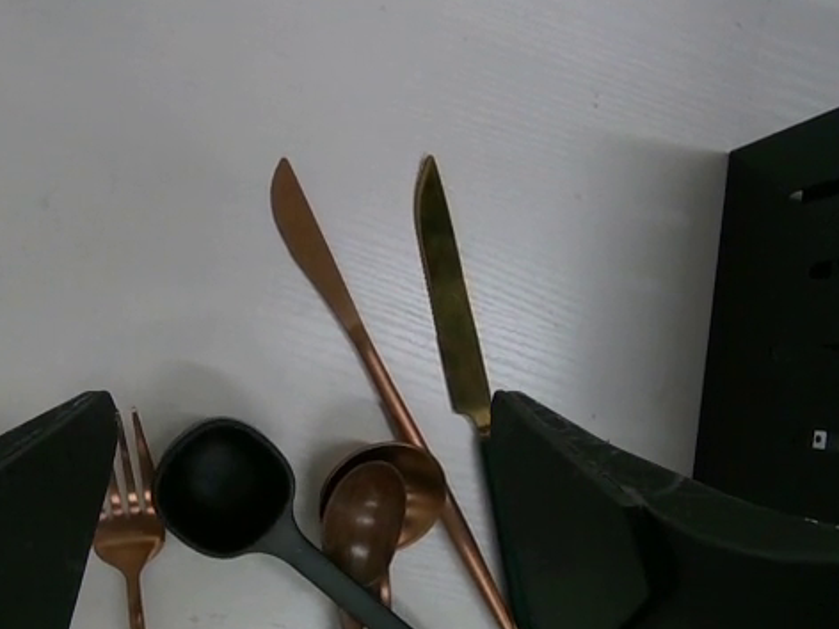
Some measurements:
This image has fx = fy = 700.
<question>Where would you grab the copper fork at pixel (x=128, y=517), its right or left side, to pull it out toward the nearest side edge of the image?</question>
<answer>left</answer>
<question>If someone pokes the left side of the slim copper knife at pixel (x=320, y=269) from the camera's perspective, does it slide farther or closer with respect to the gold knife at pixel (x=448, y=295)?</question>
<answer>closer</answer>
<question>Which of the slim copper knife at pixel (x=320, y=269) or the copper fork at pixel (x=128, y=517) leaves more empty space between itself and the bottom of the image?</question>
<answer>the slim copper knife</answer>
<question>A hand sweeping in sideways from the left side of the frame would come level with which one first, the copper fork at pixel (x=128, y=517) or the slim copper knife at pixel (x=320, y=269)?</question>
<answer>the copper fork</answer>
